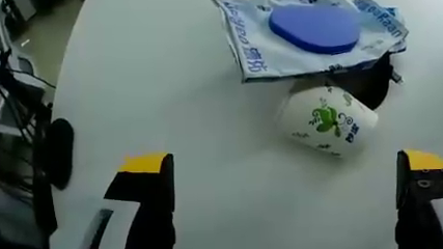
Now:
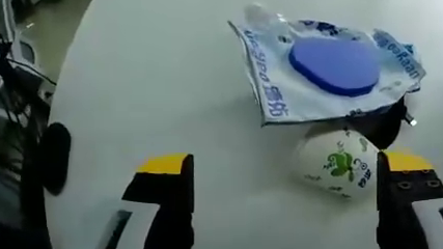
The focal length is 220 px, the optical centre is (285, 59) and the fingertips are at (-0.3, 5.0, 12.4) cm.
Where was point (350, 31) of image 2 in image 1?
out of view
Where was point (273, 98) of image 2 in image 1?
[252, 58]
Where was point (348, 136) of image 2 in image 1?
[330, 92]
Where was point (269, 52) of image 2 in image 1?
[248, 19]
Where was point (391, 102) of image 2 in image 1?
[373, 58]
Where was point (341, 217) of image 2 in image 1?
[333, 174]
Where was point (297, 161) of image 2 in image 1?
[282, 119]
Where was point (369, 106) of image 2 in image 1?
[349, 62]
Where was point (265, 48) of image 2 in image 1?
[244, 16]
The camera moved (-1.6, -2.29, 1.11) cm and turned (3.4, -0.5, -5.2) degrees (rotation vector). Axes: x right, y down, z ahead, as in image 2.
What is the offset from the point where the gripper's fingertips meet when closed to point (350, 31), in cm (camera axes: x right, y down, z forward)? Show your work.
Match in image 1: out of view, so can't triangulate
Depth by eye ≈ 27.5 cm
Right of the camera ≈ 8.4 cm
Down from the camera ≈ -3.6 cm
Offset = (right, down, depth) - fingertips = (8.4, -3.6, 27.5) - (-0.3, 5.0, 12.4) = (8.7, -8.6, 15.1) cm
If I closed now, would that point be between the fingertips? no
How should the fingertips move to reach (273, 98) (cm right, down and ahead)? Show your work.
Match in image 1: (252, 58)
Lens distortion: small
Without the rotation = (252, 58) rotated by (-3.4, 0.5, 5.2) degrees = (254, 68)
Disparity in y = 68 - 98 = -30 px
Pixels from centre = 68 - 59 = 9 px
Depth = (focal length · move down - pixels from centre · move ahead) / disparity = (220 · (-2.29) - 9 · 1.11) / (-30) = (-503.8 - 9.99) / (-30) = -513.79 / (-30) = 17.1 cm
Right of the camera = (x - centre x) · depth / focal length = (273 - 285) · 17.1 / 220 = -0.9 cm
Down from the camera = (y - centre y) · depth / focal length = (98 - 59) · 17.1 / 220 = 3.0 cm
Offset = (right, down, depth) - fingertips = (-0.9, 3.0, 17.1) - (-0.3, 5.0, 12.4) = (-0.6, -2.0, 4.7) cm
If I closed now, would that point be between the fingertips? no
